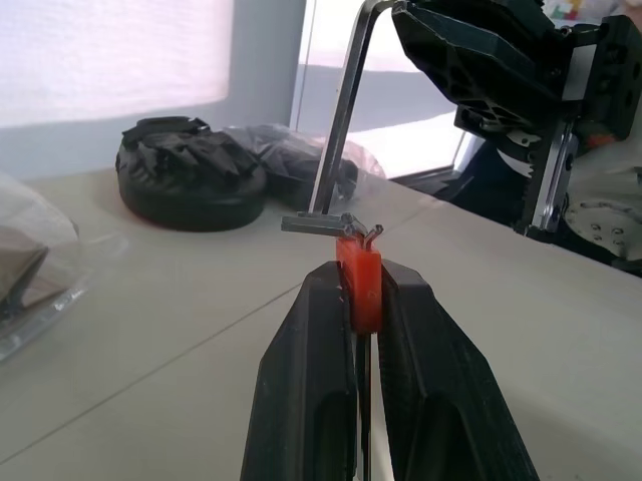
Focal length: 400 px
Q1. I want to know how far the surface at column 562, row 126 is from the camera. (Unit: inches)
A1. It's roughly 5.4 inches from the lens.

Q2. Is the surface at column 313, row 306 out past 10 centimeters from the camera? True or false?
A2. False

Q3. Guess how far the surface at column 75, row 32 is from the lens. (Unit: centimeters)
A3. It's about 62.8 centimeters away.

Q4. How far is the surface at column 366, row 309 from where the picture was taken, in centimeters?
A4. Roughly 8.3 centimeters.

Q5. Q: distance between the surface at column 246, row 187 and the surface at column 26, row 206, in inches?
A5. About 9.3 inches apart.

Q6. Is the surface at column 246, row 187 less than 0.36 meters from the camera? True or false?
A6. False

